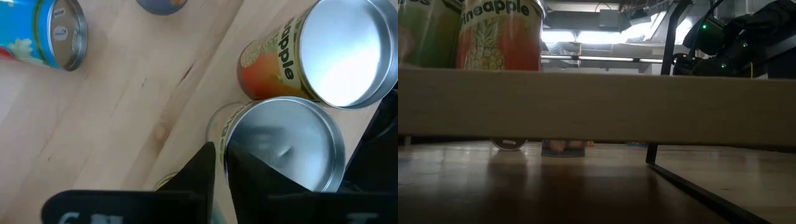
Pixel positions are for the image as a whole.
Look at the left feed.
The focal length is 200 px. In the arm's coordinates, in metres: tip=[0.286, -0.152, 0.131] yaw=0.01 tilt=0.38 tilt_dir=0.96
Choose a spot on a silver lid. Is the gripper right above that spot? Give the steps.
Silver lid: pixel (280, 143)
Spot straight below the gripper: (190, 129)
Offset right in the picture: about 0.032 m
Offset up in the picture: about 0.003 m
Picture right, in the arm's axes = (cos(yaw), sin(yaw)) = (cos(0.01), sin(0.01)) = (1.000, 0.010)
Picture up, in the arm's axes = (-sin(yaw), cos(yaw)) = (-0.010, 1.000)
Move = offset right * picture right + offset up * picture up = 0.032 * (1.000, 0.010) + 0.003 * (-0.010, 1.000) = (0.032, 0.003) m
New position = tip + move = (0.286, -0.152) + (0.032, 0.003) = (0.318, -0.149) m
Length of the move = sqrt(0.032^2 + 0.003^2) = 0.032 m
Lined up (within 0.02 m)? 0.032 >= 0.02, so no
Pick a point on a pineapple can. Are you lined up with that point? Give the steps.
Pineapple can: pixel (280, 62)
Spot straight below the gripper: (190, 129)
Offset right in the picture: about 0.043 m
Offset up in the picture: about 0.051 m
Picture right, in the arm's axes = (cos(yaw), sin(yaw)) = (cos(0.01), sin(0.01)) = (1.000, 0.010)
Picture up, in the arm's axes = (-sin(yaw), cos(yaw)) = (-0.010, 1.000)
Move = offset right * picture right + offset up * picture up = 0.043 * (1.000, 0.010) + 0.051 * (-0.010, 1.000) = (0.042, 0.051) m
New position = tip + move = (0.286, -0.152) + (0.042, 0.051) = (0.328, -0.101) m
Length of the move = sqrt(0.042^2 + 0.051^2) = 0.066 m
Lined up (within 0.02 m)? 0.066 >= 0.02, so no
